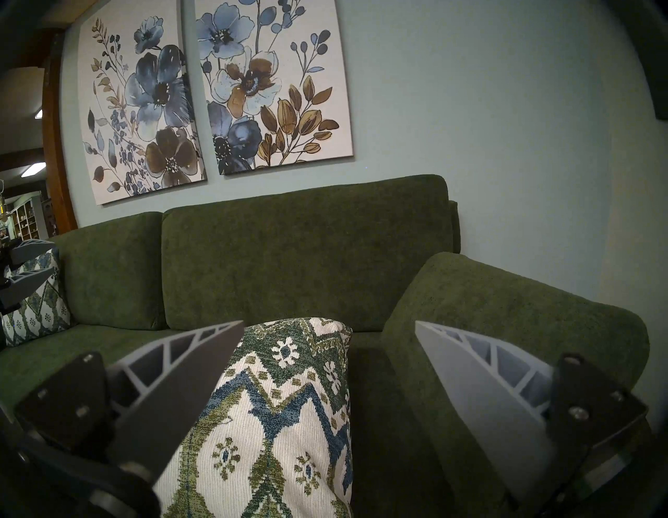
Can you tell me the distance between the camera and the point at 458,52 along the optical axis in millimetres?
836

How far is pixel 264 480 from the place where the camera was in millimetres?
200

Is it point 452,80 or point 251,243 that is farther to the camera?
point 452,80

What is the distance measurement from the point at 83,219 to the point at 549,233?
2622 mm

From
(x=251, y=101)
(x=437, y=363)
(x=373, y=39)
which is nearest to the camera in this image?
(x=437, y=363)

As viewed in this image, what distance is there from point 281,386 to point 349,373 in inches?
12.53

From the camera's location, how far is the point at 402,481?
321mm

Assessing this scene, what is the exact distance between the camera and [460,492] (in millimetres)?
227

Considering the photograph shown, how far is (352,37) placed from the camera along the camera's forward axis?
878 millimetres

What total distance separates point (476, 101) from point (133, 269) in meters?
1.469

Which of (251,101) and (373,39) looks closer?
(373,39)

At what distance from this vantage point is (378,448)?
0.381 metres

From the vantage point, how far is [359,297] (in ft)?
2.339

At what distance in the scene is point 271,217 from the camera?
791 millimetres

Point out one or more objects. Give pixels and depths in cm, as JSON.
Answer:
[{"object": "cushion", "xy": [274, 416], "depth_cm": 26.1}]

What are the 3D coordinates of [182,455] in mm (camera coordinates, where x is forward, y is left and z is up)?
(217, 150, -203)

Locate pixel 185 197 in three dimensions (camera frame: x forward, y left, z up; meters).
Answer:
(1.219, 0.724, 0.298)

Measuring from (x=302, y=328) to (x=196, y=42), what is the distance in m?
1.330
